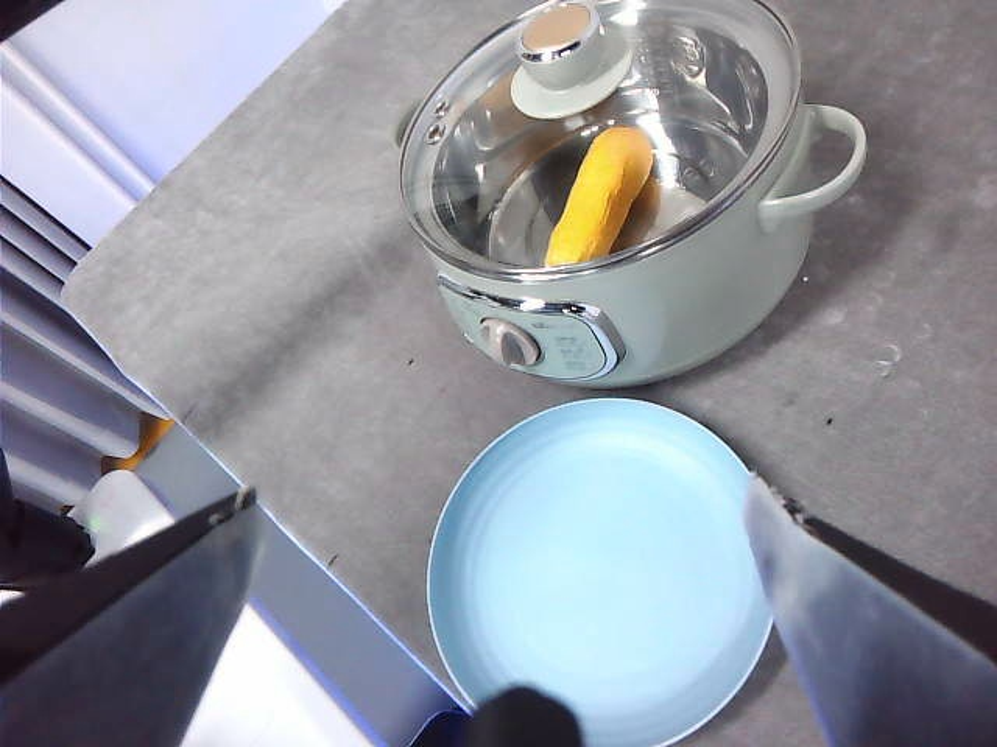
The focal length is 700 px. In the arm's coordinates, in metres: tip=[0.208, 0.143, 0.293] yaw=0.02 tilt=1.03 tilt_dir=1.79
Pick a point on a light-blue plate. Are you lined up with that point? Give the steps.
Light-blue plate: pixel (594, 576)
Going straight down, the gripper lands at: (679, 741)
Offset right in the picture ≈ -0.036 m
Offset up in the picture ≈ 0.085 m
Picture right, in the arm's axes = (cos(yaw), sin(yaw)) = (cos(0.02), sin(0.02)) = (1.000, 0.020)
Picture up, in the arm's axes = (-sin(yaw), cos(yaw)) = (-0.020, 1.000)
Move = offset right × picture right + offset up × picture up = -0.036 × (1.000, 0.020) + 0.085 × (-0.020, 1.000) = (-0.038, 0.084) m
Target = tip + move = (0.208, 0.143) + (-0.038, 0.084) = (0.170, 0.227) m
Length of the move = √((-0.038)² + 0.084²) = 0.092 m
Lined up (within 0.02 m)? 0.092 ≥ 0.02, so no
